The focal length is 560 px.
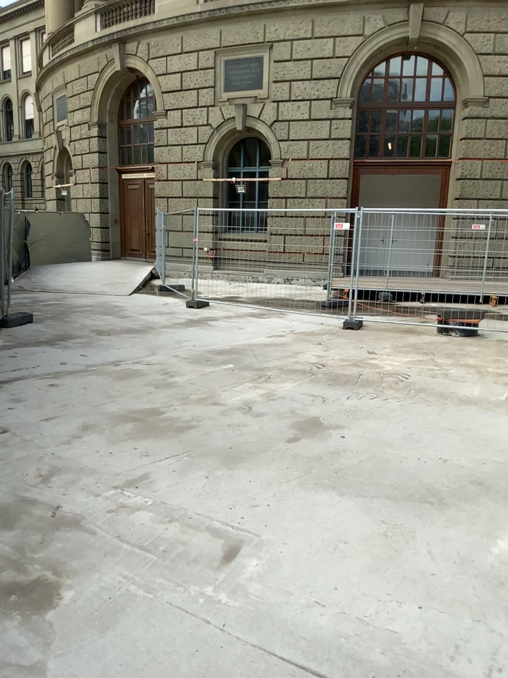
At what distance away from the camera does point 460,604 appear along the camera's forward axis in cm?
226

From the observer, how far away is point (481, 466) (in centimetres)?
369

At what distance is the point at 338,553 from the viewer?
2574 mm

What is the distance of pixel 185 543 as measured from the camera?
8.52ft

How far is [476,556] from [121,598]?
161 centimetres

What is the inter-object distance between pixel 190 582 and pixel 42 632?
1.90 ft

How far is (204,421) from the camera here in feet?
14.3

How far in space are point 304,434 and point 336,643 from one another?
218 cm

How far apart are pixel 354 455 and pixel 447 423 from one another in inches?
45.1

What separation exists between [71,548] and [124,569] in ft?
1.02

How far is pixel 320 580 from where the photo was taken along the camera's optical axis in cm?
236

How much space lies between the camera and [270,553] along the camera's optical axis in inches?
100.0

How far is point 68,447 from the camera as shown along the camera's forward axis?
372 centimetres

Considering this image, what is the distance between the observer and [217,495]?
10.2ft

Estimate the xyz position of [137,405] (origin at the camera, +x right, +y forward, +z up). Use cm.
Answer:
(-98, 467, -57)

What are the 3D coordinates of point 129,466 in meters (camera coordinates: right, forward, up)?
(-0.77, 3.45, -0.79)

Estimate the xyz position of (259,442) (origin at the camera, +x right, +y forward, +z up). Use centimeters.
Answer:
(3, 395, -74)
